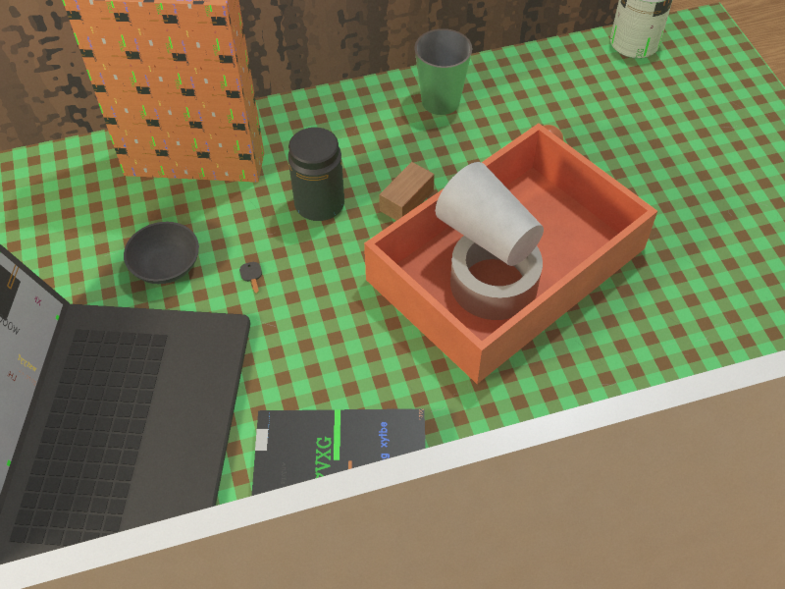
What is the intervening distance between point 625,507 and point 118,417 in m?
0.567

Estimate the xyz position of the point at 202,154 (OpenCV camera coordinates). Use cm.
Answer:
(-25.0, -18.4, 125.3)

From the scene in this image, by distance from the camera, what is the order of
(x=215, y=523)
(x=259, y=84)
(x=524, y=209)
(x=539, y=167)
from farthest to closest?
(x=259, y=84), (x=539, y=167), (x=524, y=209), (x=215, y=523)

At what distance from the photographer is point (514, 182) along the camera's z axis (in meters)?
1.286

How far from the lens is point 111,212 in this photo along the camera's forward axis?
1.263 m

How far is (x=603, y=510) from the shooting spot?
2.767 ft

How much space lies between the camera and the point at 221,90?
115.7 cm

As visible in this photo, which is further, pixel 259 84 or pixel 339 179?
pixel 259 84

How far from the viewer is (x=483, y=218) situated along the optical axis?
110.7cm

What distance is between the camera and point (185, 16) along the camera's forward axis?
3.501 ft

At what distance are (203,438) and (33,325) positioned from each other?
24.3cm

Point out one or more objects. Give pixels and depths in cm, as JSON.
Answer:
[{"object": "block", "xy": [406, 191], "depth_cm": 123.5}, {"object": "cup", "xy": [442, 80], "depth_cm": 129.7}]

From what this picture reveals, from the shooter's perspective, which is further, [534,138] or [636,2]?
[636,2]

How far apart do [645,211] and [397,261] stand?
0.311m

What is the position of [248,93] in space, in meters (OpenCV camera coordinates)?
(-0.180, -0.252, 1.195)

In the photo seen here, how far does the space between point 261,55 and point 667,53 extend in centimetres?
68.1

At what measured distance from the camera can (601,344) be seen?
1142 mm

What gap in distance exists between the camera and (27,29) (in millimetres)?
1484
